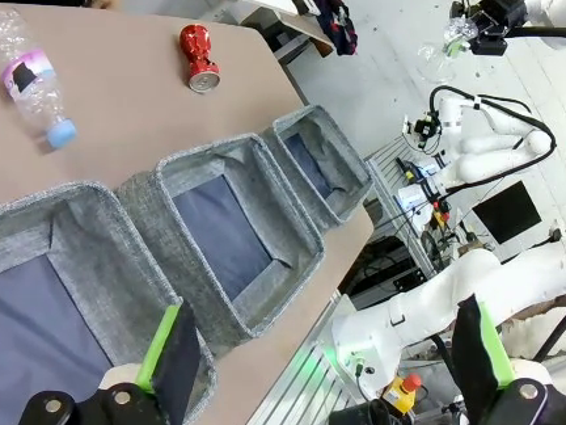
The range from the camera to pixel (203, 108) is 78.1 centimetres.
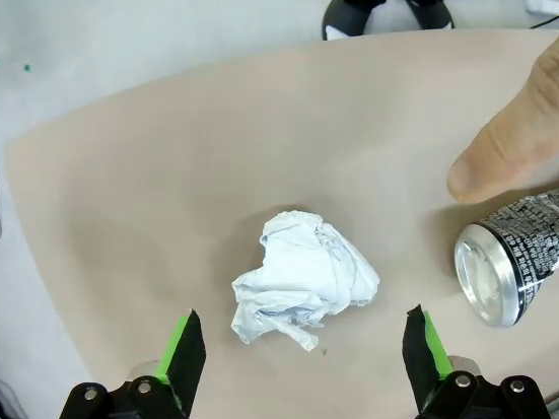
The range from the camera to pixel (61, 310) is 16.1 centimetres.
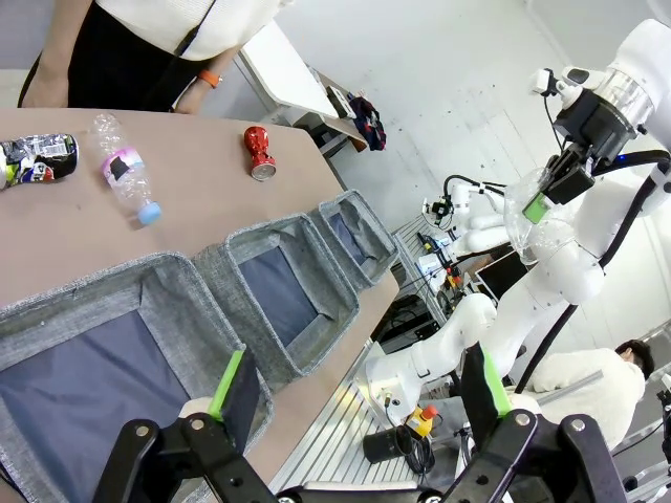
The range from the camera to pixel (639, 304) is 295.3 centimetres.
